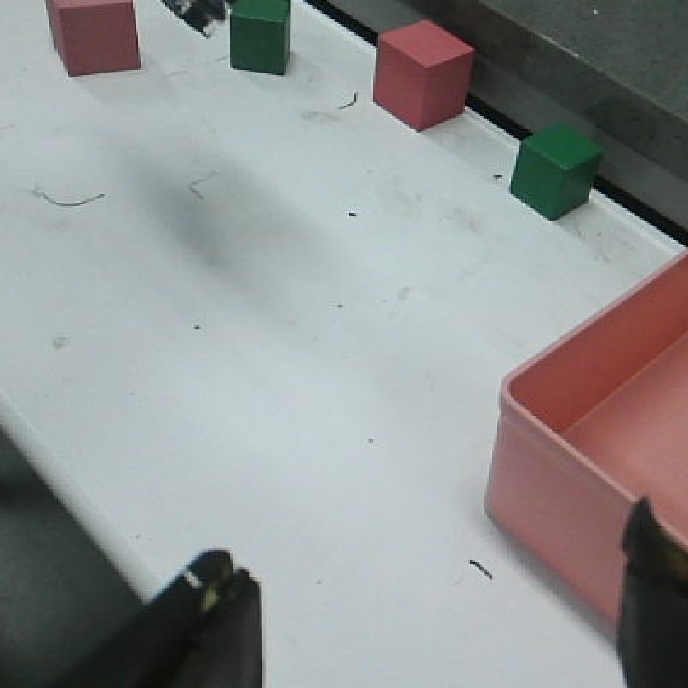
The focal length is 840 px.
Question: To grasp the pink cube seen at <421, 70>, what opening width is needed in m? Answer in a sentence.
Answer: A grasp on the pink cube seen at <421, 70> requires a jaw opening of about 0.080 m.

